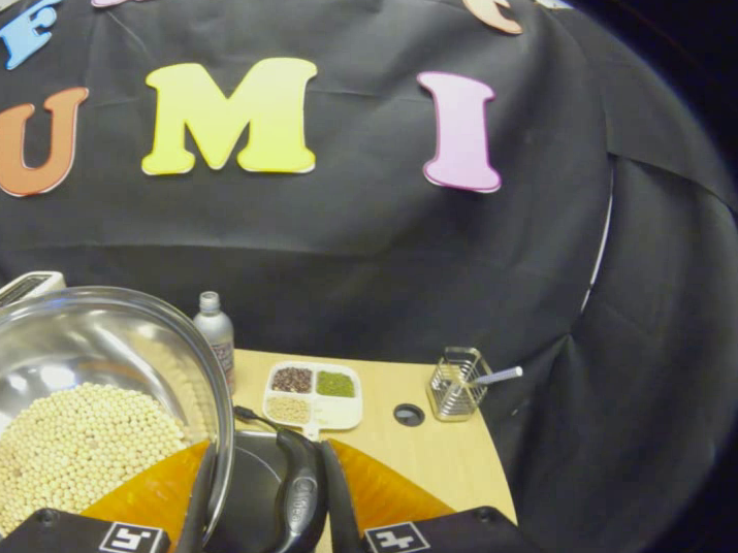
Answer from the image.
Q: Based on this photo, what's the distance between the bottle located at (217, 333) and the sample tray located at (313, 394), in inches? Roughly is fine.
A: 8 inches
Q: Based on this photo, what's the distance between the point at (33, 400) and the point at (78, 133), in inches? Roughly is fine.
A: 27 inches
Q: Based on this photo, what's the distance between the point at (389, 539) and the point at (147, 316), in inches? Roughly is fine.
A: 8 inches
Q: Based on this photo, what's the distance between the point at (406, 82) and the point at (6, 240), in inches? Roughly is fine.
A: 42 inches
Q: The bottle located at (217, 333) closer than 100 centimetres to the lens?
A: yes
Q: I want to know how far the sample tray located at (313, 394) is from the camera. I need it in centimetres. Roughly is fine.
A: 50 centimetres
